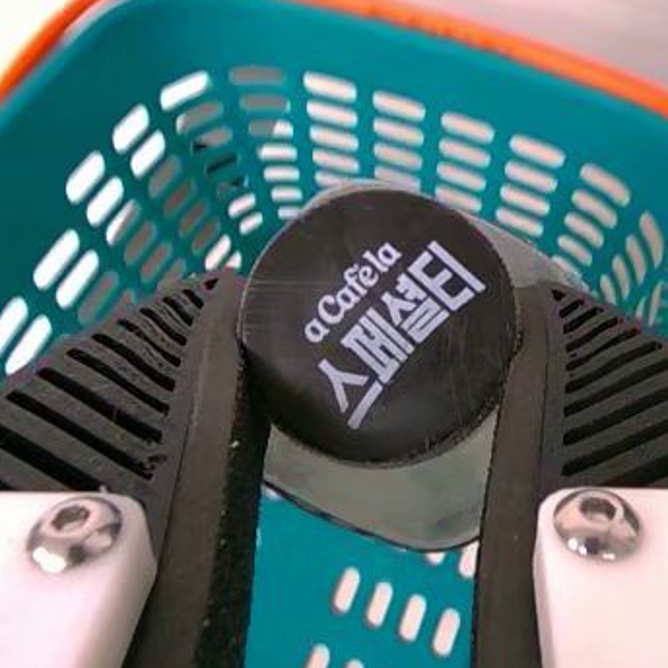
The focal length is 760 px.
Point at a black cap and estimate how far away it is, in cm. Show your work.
Location: (379, 323)
Edges: (339, 456), (416, 194)
Size in the image = √((416 - 339)² + (456 - 194)²) = 273 px
Real size ≈ 3.8 cm
Depth = focal length × real size / size in the image = 760 × 3.8 / 273 = 10.6 cm
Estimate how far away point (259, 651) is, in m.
0.366
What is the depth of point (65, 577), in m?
0.061
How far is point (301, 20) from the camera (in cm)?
32.7
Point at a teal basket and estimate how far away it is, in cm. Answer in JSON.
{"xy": [189, 113], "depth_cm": 35.7}
